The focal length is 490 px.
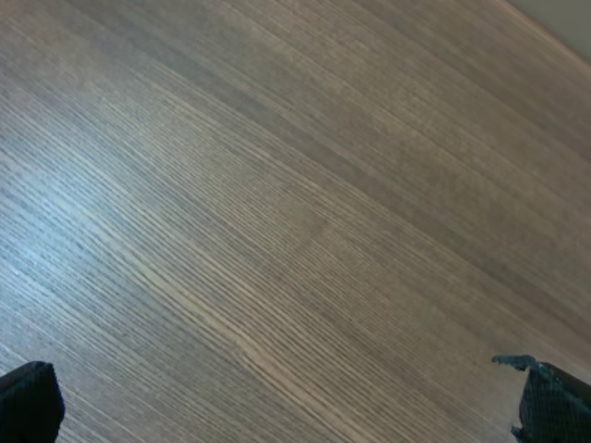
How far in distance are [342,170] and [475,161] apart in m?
0.104

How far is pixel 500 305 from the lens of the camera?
31.6cm

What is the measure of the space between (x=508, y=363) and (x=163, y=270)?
21.7cm

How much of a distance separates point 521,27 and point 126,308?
387mm

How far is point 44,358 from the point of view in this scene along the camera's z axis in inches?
9.46

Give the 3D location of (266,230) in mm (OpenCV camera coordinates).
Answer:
(-18, 5, 292)

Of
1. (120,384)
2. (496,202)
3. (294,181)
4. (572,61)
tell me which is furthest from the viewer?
(572,61)

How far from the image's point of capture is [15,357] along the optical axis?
0.237 metres

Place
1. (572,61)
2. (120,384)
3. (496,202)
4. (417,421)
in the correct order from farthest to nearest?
(572,61)
(496,202)
(417,421)
(120,384)

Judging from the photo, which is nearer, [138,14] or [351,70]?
[138,14]

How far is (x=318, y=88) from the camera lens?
337 millimetres

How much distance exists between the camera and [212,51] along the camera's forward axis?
32.5cm

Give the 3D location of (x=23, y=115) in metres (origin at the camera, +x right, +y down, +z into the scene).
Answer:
(-0.158, -0.062, 0.278)

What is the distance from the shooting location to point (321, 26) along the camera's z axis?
1.169 feet

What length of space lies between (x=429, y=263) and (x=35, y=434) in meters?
0.262

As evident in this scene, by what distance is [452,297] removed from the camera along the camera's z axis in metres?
0.309

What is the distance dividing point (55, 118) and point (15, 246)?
0.080 m

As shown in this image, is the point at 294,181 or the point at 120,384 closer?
the point at 120,384

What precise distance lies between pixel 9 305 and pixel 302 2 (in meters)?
0.280

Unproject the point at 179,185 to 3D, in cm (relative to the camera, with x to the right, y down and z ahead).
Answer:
(-6.9, -2.1, 28.8)

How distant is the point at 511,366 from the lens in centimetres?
30.4

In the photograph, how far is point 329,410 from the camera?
10.51 inches

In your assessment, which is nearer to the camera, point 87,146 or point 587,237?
point 87,146
